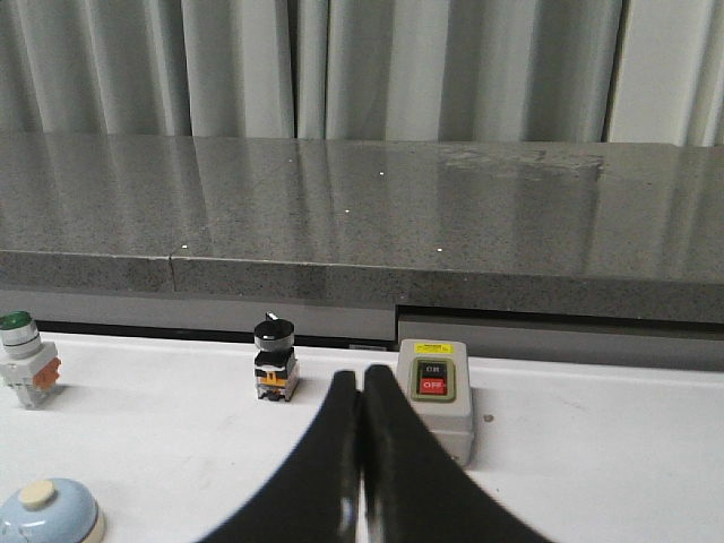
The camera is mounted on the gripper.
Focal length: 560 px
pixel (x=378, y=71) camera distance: 1.109 meters
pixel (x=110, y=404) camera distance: 0.487 meters
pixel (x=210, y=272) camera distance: 0.546 meters
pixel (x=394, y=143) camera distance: 1.096 meters
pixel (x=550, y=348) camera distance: 0.534 meters
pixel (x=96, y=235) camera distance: 0.611 meters
